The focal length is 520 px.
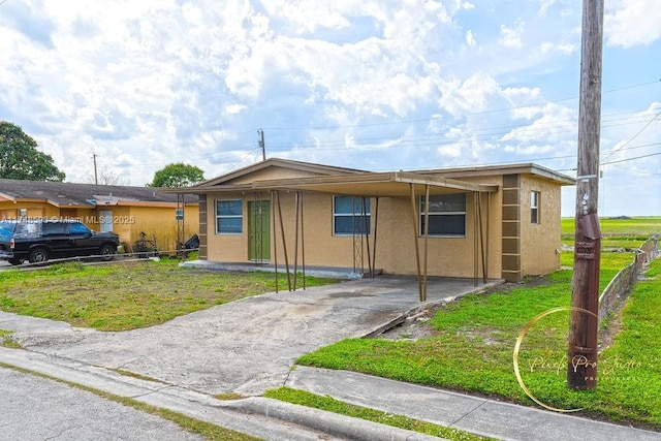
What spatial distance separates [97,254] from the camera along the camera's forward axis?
20.6m

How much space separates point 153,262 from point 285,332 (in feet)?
44.5

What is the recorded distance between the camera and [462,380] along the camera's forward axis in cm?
521

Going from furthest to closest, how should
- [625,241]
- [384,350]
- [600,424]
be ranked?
[625,241]
[384,350]
[600,424]

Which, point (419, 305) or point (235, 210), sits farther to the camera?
point (235, 210)

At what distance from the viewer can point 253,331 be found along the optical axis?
8.00m

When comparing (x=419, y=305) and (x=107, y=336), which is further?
(x=419, y=305)

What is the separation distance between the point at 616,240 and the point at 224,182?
32.1 meters

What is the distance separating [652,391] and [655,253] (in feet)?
75.3

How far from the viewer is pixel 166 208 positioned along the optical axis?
2431 centimetres

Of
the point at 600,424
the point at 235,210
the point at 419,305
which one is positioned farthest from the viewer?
the point at 235,210

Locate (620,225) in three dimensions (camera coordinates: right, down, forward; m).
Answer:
(38.00, 0.68, 68.75)

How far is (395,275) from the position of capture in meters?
14.1

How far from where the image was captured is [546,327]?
7.62 m

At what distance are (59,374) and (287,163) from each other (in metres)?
10.0

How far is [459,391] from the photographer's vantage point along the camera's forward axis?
5059 mm

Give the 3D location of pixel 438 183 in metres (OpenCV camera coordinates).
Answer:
(2.01, -0.69, 9.76)

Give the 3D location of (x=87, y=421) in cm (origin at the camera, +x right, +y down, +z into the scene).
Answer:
(-213, 177, 459)

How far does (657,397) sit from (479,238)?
28.0ft

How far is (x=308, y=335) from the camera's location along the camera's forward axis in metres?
7.62

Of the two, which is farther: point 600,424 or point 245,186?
point 245,186

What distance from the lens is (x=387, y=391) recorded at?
16.6 feet

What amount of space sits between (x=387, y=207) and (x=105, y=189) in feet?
64.1
